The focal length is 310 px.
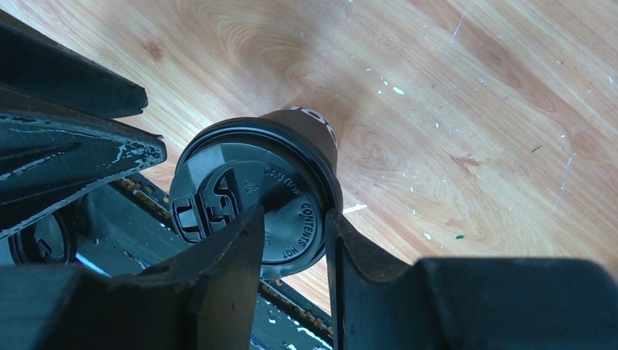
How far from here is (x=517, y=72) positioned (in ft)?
0.674

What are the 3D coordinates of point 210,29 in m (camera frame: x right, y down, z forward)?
(-0.073, -0.110, 0.238)

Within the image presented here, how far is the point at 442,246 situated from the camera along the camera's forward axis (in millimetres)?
267

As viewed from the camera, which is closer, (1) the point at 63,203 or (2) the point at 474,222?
(1) the point at 63,203

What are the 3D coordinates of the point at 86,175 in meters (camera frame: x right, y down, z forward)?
(-0.089, 0.001, 0.125)

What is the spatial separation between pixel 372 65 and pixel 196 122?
155 mm

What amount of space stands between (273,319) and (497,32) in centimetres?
33.4

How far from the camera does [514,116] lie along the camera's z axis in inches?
8.49

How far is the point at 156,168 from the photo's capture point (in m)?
0.302

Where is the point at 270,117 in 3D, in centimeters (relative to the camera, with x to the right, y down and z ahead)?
(-2.1, -3.3, 18.4)

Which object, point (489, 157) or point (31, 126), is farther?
point (489, 157)

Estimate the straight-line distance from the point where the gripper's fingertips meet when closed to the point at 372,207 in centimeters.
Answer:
13.4

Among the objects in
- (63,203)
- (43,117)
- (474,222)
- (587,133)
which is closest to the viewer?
(43,117)

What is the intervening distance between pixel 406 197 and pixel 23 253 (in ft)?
1.330

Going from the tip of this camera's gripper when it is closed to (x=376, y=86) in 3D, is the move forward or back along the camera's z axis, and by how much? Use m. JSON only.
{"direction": "forward", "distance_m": 0.079}

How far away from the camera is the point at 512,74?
0.677 ft

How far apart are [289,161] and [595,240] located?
0.835ft

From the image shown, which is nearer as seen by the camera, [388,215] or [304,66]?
[304,66]

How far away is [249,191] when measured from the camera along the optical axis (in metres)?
0.149

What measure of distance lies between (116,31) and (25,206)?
7.73 inches

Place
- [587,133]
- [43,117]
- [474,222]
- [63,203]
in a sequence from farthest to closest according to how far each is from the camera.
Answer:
[474,222] → [587,133] → [63,203] → [43,117]

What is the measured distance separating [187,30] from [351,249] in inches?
9.01

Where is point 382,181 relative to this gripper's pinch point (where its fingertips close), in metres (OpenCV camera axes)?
(0.068, -0.011, 0.107)

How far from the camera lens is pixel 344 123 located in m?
0.244

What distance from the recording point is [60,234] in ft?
1.064

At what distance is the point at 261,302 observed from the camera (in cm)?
34.3

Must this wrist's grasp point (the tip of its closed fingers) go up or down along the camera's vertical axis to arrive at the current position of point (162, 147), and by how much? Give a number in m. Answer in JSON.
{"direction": "up", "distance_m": 0.029}
